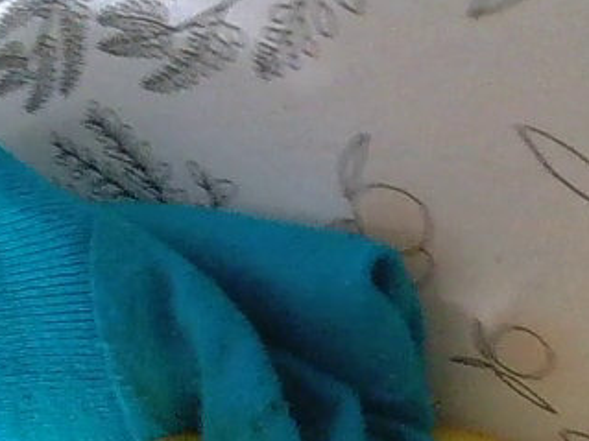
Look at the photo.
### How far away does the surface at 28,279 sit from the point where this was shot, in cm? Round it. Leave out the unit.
9

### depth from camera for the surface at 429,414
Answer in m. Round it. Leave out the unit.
0.09

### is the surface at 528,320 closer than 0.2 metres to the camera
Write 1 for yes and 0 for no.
1

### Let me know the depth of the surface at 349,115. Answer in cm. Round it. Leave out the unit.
8

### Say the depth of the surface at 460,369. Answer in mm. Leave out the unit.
85

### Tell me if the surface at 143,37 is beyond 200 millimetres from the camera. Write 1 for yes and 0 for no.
0

